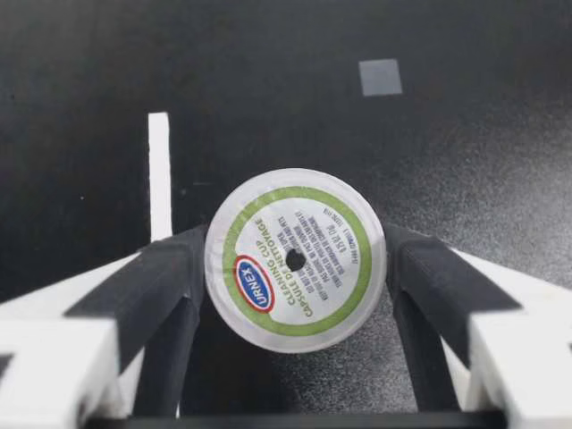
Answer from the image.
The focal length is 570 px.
Relative to the camera, the spot at 364,372 sits at a depth of 23.4 centimetres.
The distance between the lens and the spot at 466,226 is 25.1 centimetres.
The estimated depth of the spot at 398,361 from the camera is 23.5 centimetres.
In this image, the depth of the spot at 525,147 is roughly 26.2 centimetres.
From the lens, the spot at 544,133 is about 26.5 centimetres away.
The range from the camera to the spot at 326,271 is 12.2 centimetres.
The Euclidean distance from the spot at 398,361 to the spot at 261,63 measures 14.8 centimetres.
